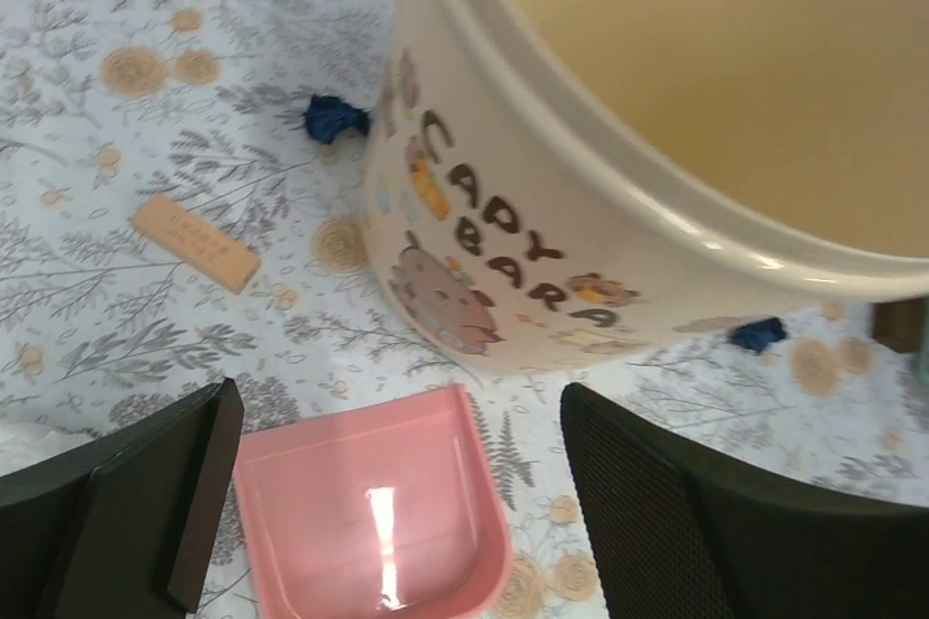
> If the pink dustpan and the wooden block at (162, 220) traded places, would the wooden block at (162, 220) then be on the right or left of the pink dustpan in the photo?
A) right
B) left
A
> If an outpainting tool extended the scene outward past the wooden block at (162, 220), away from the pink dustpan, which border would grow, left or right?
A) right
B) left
B
